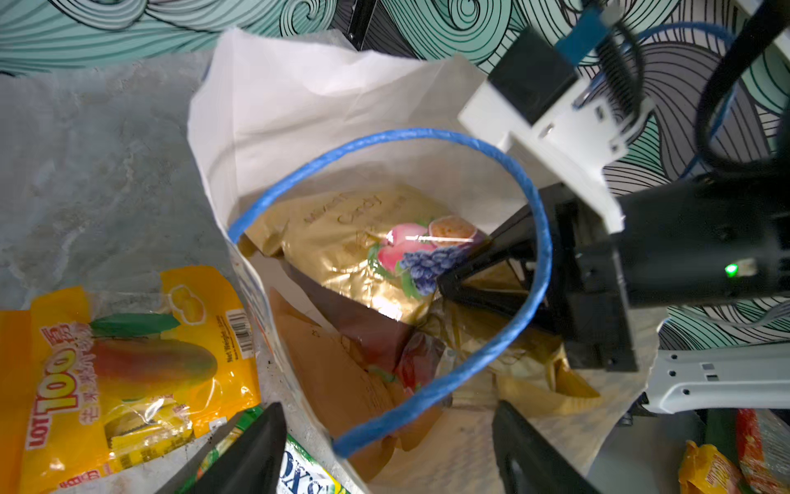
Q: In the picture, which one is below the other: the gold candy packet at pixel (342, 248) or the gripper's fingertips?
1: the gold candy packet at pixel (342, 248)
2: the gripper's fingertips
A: 2
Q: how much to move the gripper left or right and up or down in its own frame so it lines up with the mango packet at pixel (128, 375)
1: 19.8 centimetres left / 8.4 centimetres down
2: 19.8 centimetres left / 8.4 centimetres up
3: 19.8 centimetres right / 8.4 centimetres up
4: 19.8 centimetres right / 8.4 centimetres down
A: 1
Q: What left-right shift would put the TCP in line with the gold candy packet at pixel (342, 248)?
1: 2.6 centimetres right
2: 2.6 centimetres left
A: 2
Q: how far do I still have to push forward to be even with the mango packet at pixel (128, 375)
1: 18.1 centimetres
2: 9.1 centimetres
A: 2
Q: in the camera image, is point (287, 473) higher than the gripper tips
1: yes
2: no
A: 2
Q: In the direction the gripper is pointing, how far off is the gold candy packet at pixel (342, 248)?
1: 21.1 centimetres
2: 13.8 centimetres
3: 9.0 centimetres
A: 3
